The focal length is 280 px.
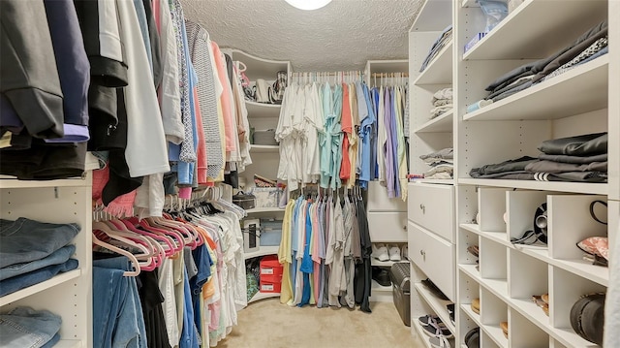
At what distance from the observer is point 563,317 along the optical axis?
79 centimetres

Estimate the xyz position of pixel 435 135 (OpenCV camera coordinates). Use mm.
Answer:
(883, -273, 1969)

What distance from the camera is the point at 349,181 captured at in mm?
2336

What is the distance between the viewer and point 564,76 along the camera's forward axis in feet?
2.43

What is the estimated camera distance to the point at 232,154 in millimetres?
1414

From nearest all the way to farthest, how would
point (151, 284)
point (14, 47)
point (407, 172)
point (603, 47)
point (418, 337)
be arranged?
point (14, 47) < point (603, 47) < point (151, 284) < point (418, 337) < point (407, 172)

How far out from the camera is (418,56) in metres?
2.01

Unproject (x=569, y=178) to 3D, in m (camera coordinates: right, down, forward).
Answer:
(0.71, 0.01, 0.76)

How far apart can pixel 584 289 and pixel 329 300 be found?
184cm

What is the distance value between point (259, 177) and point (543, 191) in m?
2.11

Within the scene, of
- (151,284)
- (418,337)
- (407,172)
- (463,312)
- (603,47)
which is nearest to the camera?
(603,47)

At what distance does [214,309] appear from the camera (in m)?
1.53

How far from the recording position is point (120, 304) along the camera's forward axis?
2.92 feet

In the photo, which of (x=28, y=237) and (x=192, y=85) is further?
(x=192, y=85)

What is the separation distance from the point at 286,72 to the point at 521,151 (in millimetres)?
1950

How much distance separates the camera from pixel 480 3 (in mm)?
1217

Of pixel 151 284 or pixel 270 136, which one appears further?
pixel 270 136

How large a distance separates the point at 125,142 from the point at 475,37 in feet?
4.57

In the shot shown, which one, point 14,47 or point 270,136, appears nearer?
point 14,47

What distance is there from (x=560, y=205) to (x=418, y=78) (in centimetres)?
128

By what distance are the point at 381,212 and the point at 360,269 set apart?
0.51m

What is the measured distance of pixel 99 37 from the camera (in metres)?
0.63

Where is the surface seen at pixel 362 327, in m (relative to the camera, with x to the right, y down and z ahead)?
(0.39, 1.13, 2.07)
